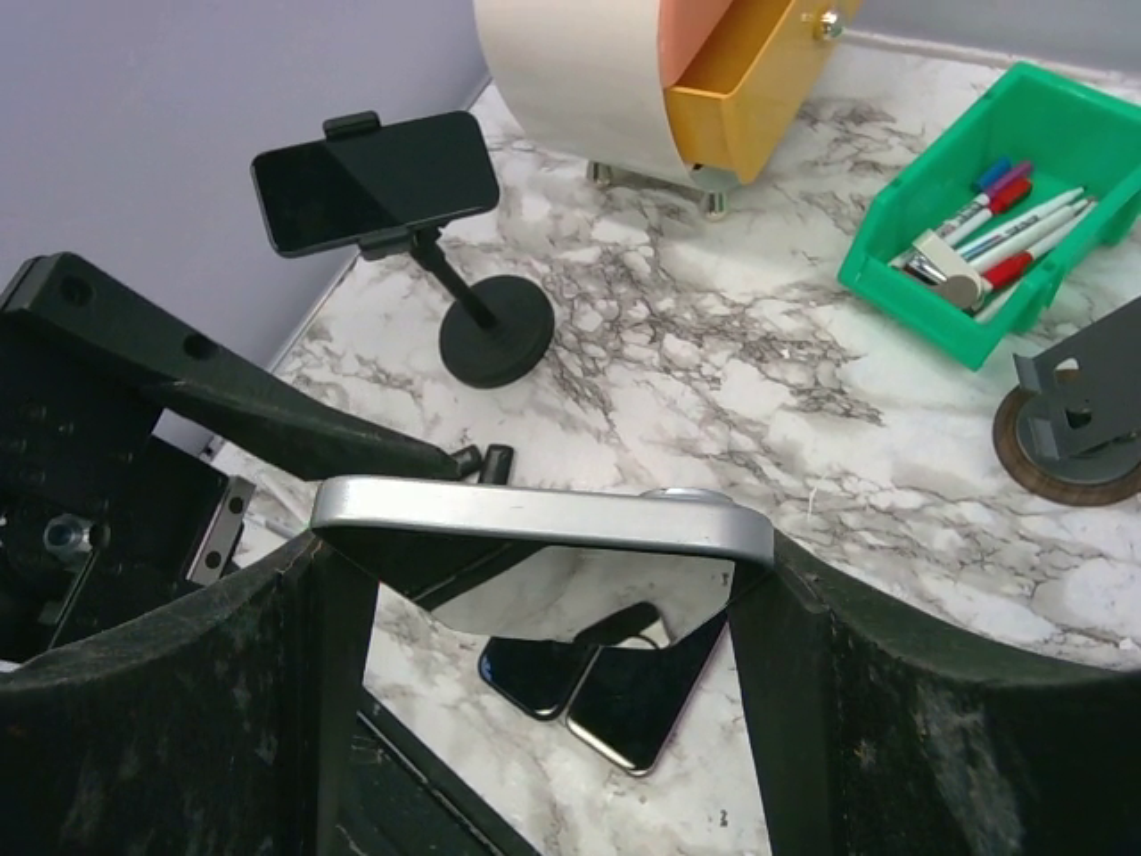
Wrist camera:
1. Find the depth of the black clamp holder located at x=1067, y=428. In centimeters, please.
That's 39.6 centimeters.
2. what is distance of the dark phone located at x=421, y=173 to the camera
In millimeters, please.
Estimated at 446 millimeters.
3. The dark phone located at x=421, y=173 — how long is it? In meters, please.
Roughly 0.144 meters.
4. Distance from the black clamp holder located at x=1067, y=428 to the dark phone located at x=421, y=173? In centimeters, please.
About 41.7 centimeters, straight-line.
